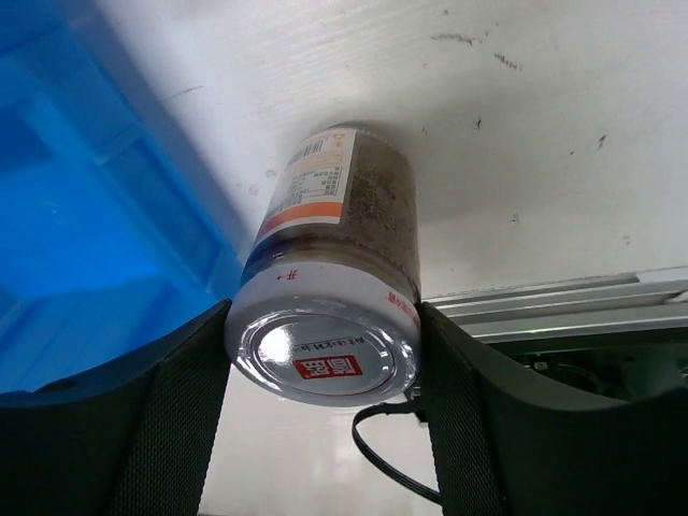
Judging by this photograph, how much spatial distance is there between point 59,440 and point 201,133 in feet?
0.562

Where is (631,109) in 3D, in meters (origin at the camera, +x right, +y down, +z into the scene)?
(0.113, -0.061, 0.163)

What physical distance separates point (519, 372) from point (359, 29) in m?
0.136

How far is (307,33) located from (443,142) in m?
0.072

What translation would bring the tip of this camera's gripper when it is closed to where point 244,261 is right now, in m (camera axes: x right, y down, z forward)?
(-0.055, -0.018, 0.110)

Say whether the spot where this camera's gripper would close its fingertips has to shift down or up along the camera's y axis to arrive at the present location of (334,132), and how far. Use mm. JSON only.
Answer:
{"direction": "up", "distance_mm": 72}

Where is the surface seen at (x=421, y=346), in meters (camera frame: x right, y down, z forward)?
(0.025, 0.026, 0.134)

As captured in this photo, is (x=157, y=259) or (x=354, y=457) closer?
(x=157, y=259)

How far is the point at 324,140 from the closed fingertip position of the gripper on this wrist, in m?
0.071

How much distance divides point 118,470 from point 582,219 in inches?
8.28

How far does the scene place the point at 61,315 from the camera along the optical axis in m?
0.290

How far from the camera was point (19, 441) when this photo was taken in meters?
0.051

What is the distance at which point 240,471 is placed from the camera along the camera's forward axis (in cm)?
54.7

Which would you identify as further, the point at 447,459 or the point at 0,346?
the point at 0,346

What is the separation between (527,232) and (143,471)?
196mm

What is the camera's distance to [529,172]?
7.46 inches

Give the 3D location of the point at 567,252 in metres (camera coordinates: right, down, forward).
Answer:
(0.116, -0.006, 0.218)

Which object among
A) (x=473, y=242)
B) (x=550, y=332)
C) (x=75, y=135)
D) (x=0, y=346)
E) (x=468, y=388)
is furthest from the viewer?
(x=0, y=346)

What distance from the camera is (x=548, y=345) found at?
10.53 inches

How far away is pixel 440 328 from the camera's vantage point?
0.116m

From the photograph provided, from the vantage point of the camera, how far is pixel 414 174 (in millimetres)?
199

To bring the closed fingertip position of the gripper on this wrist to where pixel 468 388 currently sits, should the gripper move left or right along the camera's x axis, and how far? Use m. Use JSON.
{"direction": "right", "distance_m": 0.032}

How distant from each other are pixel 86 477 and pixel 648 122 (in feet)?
0.690

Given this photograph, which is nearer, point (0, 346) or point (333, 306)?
point (333, 306)

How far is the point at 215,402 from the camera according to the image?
0.122 meters

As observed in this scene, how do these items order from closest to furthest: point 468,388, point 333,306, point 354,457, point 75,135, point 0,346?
point 468,388, point 333,306, point 75,135, point 0,346, point 354,457

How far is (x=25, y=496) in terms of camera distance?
0.054 meters
